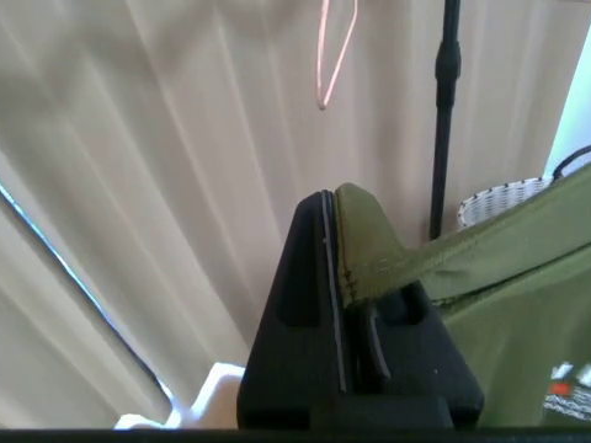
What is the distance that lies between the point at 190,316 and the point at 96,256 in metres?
0.297

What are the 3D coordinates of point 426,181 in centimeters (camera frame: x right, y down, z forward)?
(33.3, -10.4, 102.2)

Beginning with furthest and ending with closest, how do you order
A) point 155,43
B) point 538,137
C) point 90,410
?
1. point 538,137
2. point 90,410
3. point 155,43

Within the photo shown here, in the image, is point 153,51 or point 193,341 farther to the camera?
point 193,341

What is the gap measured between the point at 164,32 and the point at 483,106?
2.558 feet

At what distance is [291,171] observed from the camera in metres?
0.862

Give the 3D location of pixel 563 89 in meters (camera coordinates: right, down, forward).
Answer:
(0.761, -0.377, 1.123)

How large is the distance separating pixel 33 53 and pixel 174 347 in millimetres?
675

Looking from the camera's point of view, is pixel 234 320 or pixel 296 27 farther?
pixel 234 320

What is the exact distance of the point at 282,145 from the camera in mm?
817

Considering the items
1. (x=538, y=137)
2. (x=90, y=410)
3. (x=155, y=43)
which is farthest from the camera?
(x=538, y=137)

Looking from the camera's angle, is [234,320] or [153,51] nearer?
[153,51]

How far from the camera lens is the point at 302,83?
2.494ft

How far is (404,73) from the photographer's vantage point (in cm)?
81.4

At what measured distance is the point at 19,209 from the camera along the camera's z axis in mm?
596

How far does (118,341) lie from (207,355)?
0.923 ft

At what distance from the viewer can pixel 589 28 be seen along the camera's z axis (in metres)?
1.020

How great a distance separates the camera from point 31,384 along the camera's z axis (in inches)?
31.79

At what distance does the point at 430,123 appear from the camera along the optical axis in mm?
921

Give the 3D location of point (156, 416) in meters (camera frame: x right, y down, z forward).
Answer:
(-0.353, 0.496, 1.025)

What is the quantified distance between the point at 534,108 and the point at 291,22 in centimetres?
83.3

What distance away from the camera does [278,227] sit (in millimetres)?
860

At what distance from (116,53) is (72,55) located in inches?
2.31
